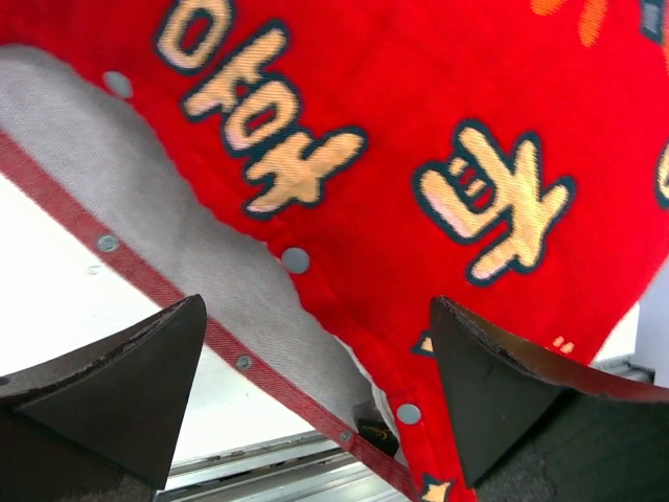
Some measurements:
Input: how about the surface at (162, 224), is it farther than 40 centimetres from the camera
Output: Nope
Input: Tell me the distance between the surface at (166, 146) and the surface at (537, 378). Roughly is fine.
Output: Just about 18 centimetres.
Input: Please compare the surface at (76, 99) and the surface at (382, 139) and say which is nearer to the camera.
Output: Going with the surface at (382, 139).
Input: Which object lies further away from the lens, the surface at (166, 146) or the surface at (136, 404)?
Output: The surface at (166, 146) is deeper.
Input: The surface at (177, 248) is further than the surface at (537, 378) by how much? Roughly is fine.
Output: 20 centimetres, approximately.
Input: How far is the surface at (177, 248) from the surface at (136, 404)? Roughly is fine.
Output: 19 centimetres or so.
